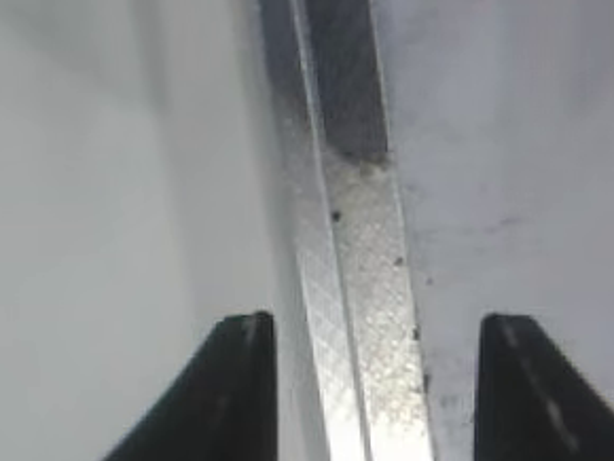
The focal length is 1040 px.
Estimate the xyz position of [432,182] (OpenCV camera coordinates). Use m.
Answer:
(0.020, -0.007, 0.164)

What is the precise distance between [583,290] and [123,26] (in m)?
0.086

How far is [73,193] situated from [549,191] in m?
0.074

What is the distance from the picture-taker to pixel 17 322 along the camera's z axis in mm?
162

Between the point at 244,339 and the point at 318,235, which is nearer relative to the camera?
the point at 244,339

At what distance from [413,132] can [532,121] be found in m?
0.019

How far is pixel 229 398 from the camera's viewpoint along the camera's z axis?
0.098 meters

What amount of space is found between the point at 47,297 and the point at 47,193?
0.054 feet

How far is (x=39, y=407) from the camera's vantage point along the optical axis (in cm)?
16.7

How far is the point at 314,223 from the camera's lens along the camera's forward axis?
164 mm

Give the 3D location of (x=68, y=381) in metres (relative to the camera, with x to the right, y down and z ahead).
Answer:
(-0.036, 0.023, 0.166)

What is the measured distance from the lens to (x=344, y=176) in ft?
0.531

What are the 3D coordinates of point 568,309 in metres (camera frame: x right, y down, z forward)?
(0.044, 0.013, 0.174)

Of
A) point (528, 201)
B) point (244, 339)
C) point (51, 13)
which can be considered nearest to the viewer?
point (244, 339)

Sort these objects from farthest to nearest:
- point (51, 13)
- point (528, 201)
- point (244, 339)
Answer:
1. point (528, 201)
2. point (51, 13)
3. point (244, 339)

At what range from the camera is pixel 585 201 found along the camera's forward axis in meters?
0.168

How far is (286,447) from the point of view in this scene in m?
0.179

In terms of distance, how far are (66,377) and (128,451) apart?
0.259 ft

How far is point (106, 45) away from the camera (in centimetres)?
14.7

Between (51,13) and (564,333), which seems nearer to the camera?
(51,13)

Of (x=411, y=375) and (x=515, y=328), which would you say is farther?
(x=411, y=375)

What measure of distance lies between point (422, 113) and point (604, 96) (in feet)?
0.097

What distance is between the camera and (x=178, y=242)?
0.526 feet
